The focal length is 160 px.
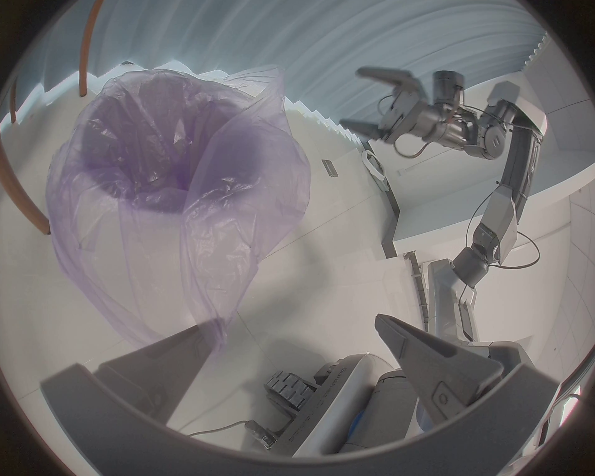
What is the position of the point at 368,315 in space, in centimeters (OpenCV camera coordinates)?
(36.4, 39.6, 73.6)

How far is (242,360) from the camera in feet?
1.019

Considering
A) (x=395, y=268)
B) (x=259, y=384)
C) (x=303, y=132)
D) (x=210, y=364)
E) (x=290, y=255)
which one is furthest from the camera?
(x=395, y=268)

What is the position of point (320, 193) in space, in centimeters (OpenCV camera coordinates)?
(10.8, -20.6, 73.6)

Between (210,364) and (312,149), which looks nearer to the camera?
(210,364)

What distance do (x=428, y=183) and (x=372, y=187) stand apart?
2.537 feet

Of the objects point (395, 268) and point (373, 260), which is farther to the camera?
point (395, 268)

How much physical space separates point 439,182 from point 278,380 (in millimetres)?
2168

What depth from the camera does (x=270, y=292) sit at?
1.386ft

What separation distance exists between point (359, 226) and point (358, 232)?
0.187 ft

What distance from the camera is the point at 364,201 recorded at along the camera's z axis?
3.695ft

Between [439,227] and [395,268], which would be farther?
[395,268]

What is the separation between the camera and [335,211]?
0.781 metres

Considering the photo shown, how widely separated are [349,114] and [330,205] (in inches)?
38.13

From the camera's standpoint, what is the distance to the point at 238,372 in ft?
0.958

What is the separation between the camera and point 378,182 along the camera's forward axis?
5.203ft

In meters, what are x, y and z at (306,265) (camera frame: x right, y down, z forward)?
(0.030, 0.092, 0.544)

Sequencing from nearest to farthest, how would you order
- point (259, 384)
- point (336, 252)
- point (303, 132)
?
point (259, 384), point (336, 252), point (303, 132)

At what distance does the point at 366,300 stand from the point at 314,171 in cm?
70.0

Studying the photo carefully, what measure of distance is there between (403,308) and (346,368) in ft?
4.190

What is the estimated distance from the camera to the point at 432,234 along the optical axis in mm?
884

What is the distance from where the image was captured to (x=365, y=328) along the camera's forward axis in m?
0.692

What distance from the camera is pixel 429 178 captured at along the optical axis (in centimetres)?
144.2
